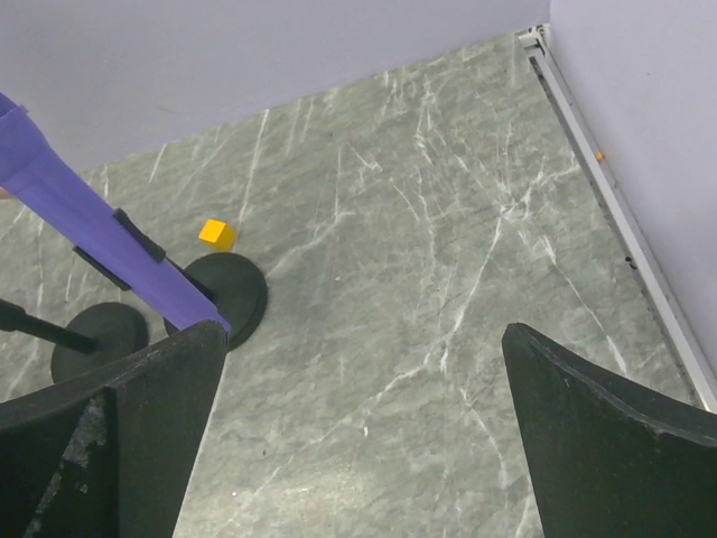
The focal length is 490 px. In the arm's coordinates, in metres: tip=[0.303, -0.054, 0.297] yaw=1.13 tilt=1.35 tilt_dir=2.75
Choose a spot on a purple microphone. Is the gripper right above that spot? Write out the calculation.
Purple microphone: at (64, 202)
Spot straight below the gripper: (462, 447)
Offset right in the picture ≈ -0.211 m
Offset up in the picture ≈ 0.122 m
Picture right, in the arm's axes = (cos(yaw), sin(yaw)) = (cos(1.13), sin(1.13)) = (0.427, 0.904)
Picture up, in the arm's axes = (-sin(yaw), cos(yaw)) = (-0.904, 0.427)
Move = offset right · picture right + offset up · picture up = -0.211 · (0.427, 0.904) + 0.122 · (-0.904, 0.427) = (-0.200, -0.139) m
Target = tip + move = (0.303, -0.054) + (-0.200, -0.139) = (0.103, -0.193) m
Length of the move = √((-0.200)² + (-0.139)²) = 0.244 m
Lined up (within 0.02 m)? 0.244 ≥ 0.02, so no
